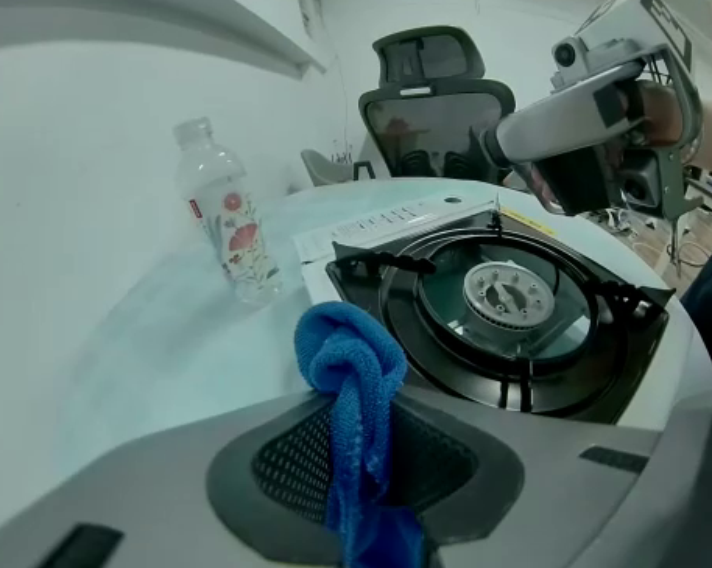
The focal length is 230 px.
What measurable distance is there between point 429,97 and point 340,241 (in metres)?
0.62

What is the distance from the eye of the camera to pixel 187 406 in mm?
204

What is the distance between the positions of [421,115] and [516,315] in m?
0.73

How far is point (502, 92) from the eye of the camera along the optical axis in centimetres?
44.8

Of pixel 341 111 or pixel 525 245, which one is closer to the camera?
pixel 525 245

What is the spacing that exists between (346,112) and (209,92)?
83.52 inches

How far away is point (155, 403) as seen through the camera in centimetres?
20.6

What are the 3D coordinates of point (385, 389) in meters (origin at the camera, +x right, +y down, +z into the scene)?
(0.012, 0.044, 0.094)

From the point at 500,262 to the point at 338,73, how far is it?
2.92 m

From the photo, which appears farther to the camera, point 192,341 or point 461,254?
point 192,341

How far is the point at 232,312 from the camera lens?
0.31 metres

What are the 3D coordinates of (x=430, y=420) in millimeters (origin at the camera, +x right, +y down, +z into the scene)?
(27, 50, 78)

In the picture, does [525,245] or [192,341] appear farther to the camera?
[192,341]

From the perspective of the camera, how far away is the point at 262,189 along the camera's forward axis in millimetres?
1025

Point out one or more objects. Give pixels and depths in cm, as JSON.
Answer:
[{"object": "burner", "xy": [511, 291], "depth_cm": 16.3}, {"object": "cloth", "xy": [352, 375], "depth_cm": 9.5}, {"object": "office chair", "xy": [438, 95], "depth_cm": 53.3}]

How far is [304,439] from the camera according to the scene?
77 millimetres

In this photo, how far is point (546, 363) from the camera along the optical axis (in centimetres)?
10.5

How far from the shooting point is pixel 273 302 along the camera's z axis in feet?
1.03
